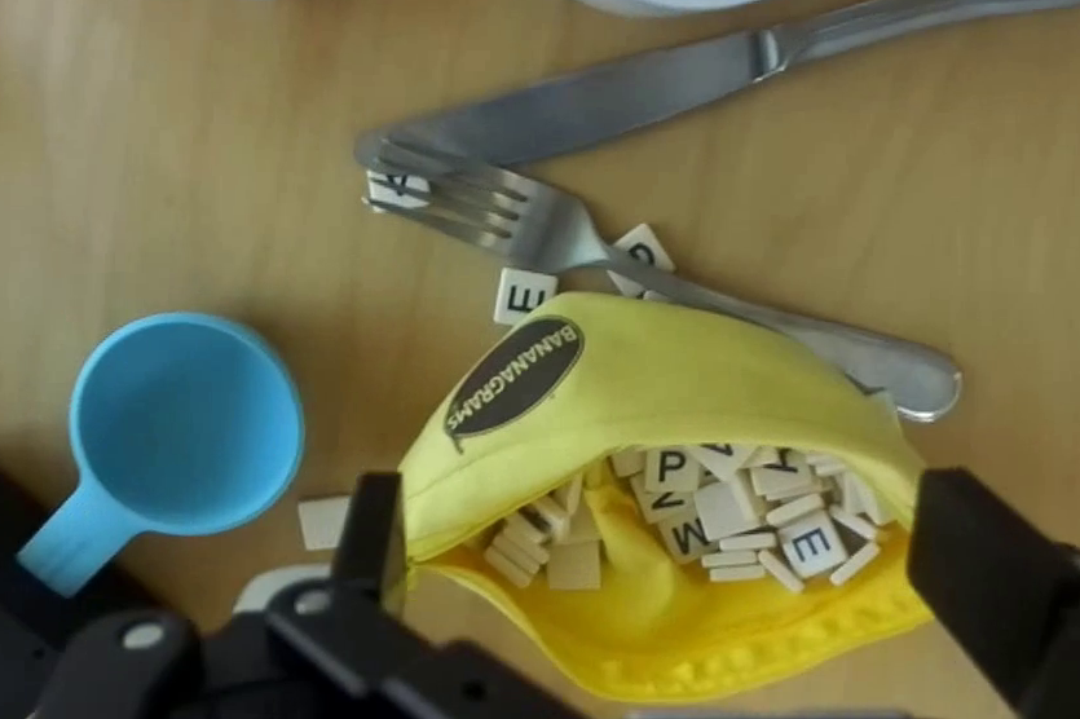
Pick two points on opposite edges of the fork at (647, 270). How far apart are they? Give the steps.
Physical span ≈ 21.0 cm
Edges: (372, 164), (958, 391)
Span in pixels = √((958 − 372)² + (391 − 164)²) = 628 px
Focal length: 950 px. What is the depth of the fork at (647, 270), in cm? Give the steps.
Distance from the camera = focal length × physical span / span in pixels = 950 × 21.0 / 628 = 31.8 cm
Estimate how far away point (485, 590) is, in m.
0.312
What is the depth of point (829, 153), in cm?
30.1
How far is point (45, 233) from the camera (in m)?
0.307
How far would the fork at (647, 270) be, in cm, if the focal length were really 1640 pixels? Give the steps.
Distance from the camera = focal length × physical span / span in pixels = 1640 × 21.0 / 628 = 54.8 cm
